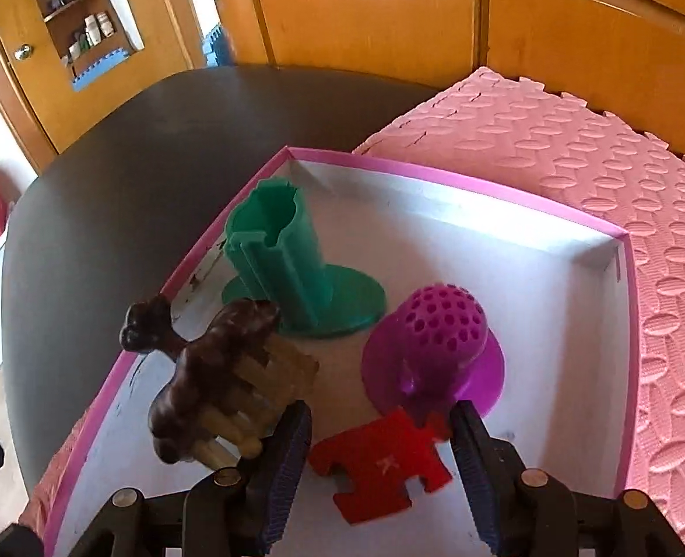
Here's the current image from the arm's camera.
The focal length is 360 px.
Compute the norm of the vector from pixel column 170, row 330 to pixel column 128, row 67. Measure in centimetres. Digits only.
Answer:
184.1
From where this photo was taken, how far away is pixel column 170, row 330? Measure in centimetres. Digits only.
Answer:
11.1
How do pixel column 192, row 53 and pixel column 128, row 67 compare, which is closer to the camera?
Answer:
pixel column 128, row 67
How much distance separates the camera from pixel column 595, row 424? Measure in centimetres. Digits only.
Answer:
10.3
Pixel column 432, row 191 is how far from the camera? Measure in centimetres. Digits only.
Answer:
16.9
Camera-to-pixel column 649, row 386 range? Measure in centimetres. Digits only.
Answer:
11.2
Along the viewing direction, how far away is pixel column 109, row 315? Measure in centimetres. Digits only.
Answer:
21.2
